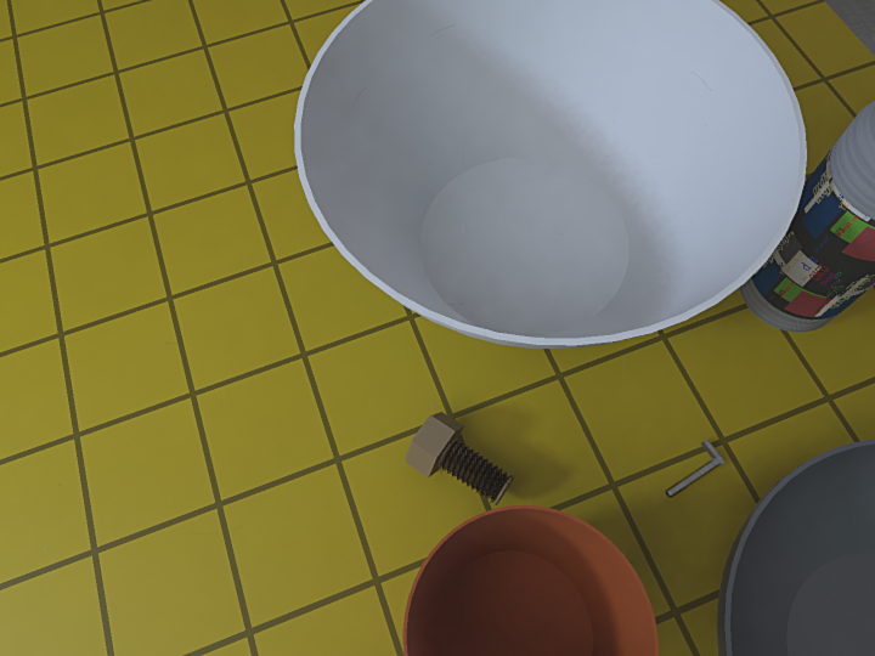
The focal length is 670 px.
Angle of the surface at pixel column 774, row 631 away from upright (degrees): 65 deg
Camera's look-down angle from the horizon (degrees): 65 deg
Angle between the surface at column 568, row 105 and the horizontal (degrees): 64 deg
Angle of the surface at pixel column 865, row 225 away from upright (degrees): 0 deg
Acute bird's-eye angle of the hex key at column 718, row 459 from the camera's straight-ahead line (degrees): 62 deg
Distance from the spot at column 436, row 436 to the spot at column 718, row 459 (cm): 13.1 cm
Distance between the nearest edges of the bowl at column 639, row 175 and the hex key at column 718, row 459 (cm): 6.8 cm
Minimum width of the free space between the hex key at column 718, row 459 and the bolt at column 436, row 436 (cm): 7.0 cm
